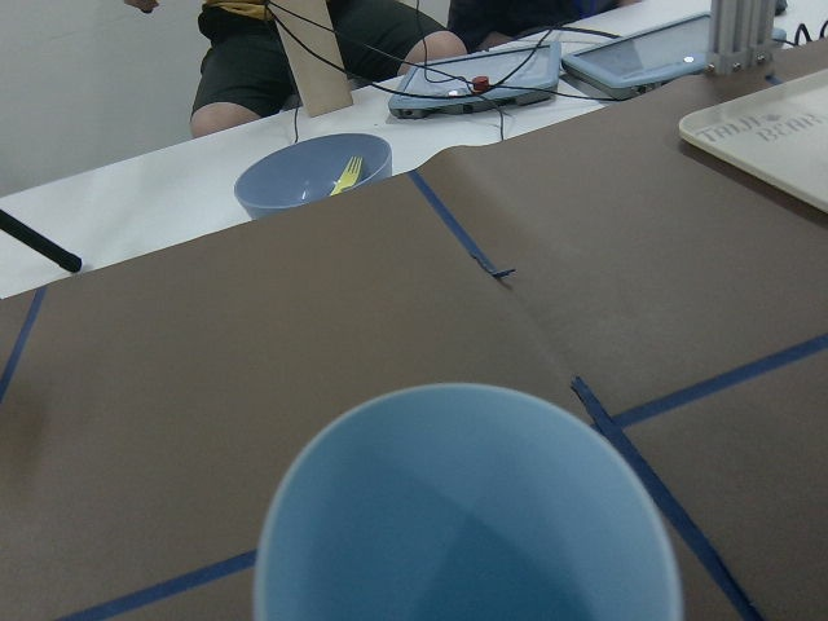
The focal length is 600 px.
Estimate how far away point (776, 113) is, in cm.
58.1
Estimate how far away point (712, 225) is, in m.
0.467
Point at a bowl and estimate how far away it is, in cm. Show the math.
Position in the image: (298, 175)
Edge pixels: (235, 194), (388, 145)
Size in pixels = √((388 − 235)² + (194 − 145)²) = 161 px
Physical size ≈ 19.6 cm
Depth = focal length × physical size / size in pixels = 600 × 19.6 / 161 = 73.0 cm
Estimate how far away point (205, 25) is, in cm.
145.5
